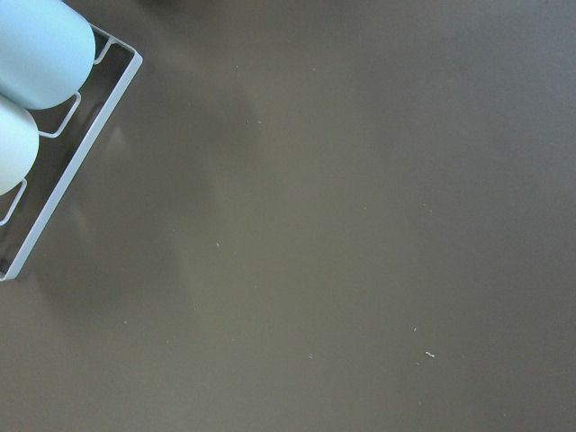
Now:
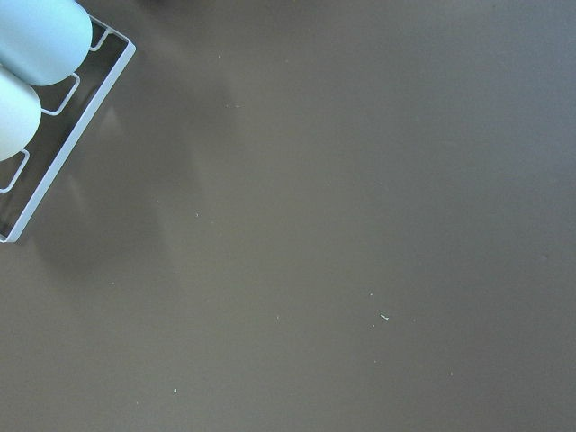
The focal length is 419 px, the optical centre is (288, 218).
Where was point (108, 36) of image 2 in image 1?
[111, 46]
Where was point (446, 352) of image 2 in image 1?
[500, 391]
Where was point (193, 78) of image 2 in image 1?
[207, 91]
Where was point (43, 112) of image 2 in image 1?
[41, 135]
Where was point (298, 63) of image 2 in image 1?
[325, 71]
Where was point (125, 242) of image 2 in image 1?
[138, 277]
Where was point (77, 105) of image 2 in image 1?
[79, 125]
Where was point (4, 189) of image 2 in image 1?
[1, 221]
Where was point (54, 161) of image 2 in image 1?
[55, 188]
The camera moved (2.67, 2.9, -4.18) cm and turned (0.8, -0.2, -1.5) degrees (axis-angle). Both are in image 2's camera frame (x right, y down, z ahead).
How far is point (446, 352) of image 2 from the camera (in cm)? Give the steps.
Match in image 1: (500, 391)
Lens distortion: small
Corrected for the turn = (500, 391) rotated by (-0.8, 0.2, 1.5) degrees = (498, 404)
Disparity in x = 498 - 446 = 52 px
Pixels from centre = 498 - 288 = 210 px
Depth = (focal length * move right - pixels from centre * move ahead) / disparity = (419 * 2.67 - 210 * (-4.18)) / 52 = (1118.73 - (-877.8)) / 52 = 1996.53 / 52 = 38.4 cm
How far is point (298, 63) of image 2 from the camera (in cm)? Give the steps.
Match in image 1: (325, 71)
Lens distortion: small
Corrected for the turn = (325, 71) rotated by (-0.8, 0.2, 1.5) degrees = (330, 79)
Disparity in x = 330 - 298 = 32 px
Pixels from centre = 330 - 288 = 42 px
Depth = (focal length * move right - pixels from centre * move ahead) / disparity = (419 * 2.67 - 42 * (-4.18)) / 32 = (1118.73 - (-175.56)) / 32 = 1294.29 / 32 = 40.4 cm
